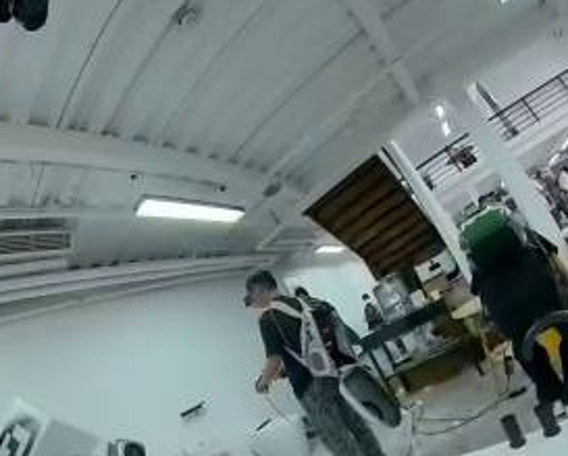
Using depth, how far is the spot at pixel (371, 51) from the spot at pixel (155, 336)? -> 10.5 feet
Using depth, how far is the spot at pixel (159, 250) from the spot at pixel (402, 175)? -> 9.4 feet
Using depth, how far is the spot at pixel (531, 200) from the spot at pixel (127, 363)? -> 13.1 feet
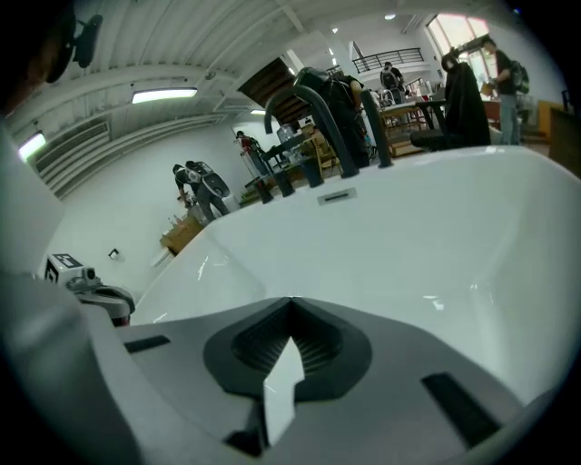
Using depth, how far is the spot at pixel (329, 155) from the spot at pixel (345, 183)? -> 8.7 feet
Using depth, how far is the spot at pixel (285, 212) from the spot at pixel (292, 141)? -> 7.1 feet
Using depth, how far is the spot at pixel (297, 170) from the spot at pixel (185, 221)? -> 7.2 feet
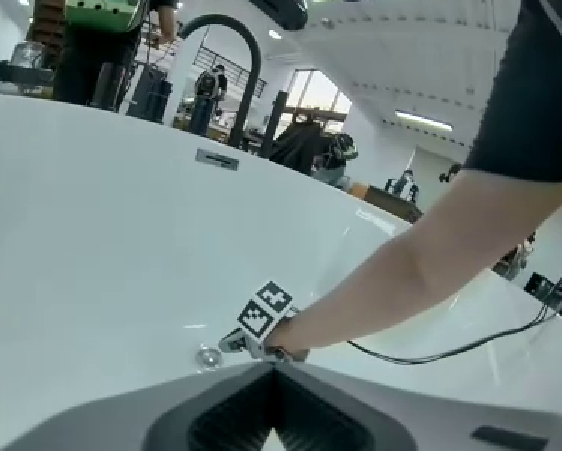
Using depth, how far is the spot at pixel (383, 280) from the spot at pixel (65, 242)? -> 1.6 feet
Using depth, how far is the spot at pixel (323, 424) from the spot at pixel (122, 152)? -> 1.5 feet
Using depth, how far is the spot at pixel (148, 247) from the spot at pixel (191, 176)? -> 0.6 feet
